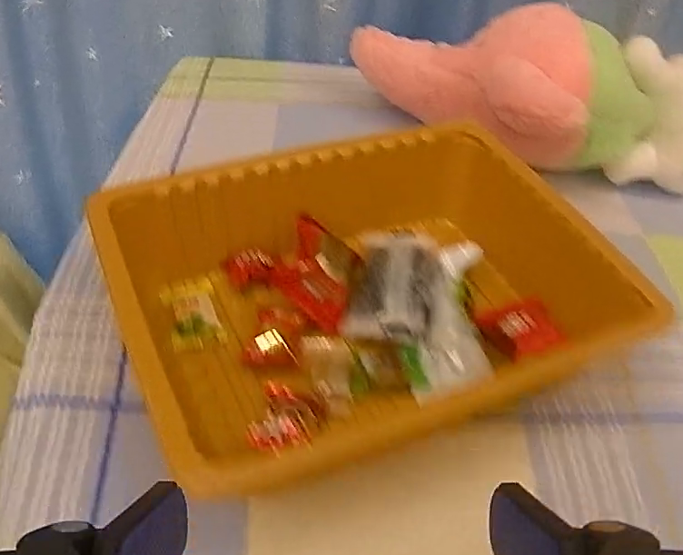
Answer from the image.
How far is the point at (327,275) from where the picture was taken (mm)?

Approximately 394 millimeters.

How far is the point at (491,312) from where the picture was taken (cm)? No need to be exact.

About 40 centimeters.

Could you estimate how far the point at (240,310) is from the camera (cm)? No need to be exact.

About 41 centimeters from the camera.

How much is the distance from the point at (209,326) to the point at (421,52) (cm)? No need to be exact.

Best guess: 31 centimeters.

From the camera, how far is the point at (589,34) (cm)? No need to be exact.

I'd say 50 centimeters.

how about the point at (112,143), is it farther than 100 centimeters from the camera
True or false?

False.

